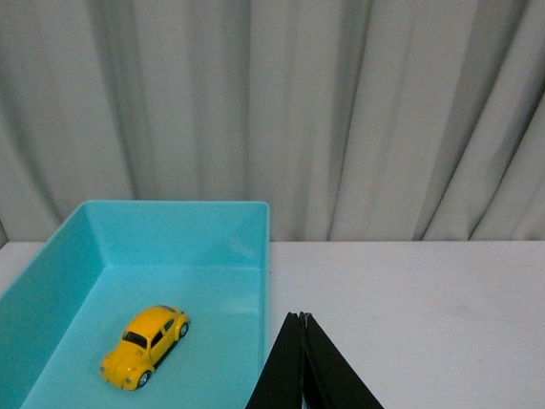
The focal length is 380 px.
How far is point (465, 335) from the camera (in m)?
0.44
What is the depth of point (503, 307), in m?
0.48
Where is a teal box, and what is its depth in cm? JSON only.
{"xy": [31, 396], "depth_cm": 36.2}
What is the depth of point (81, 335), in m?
0.43
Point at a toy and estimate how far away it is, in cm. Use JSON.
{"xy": [160, 325], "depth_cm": 38.8}
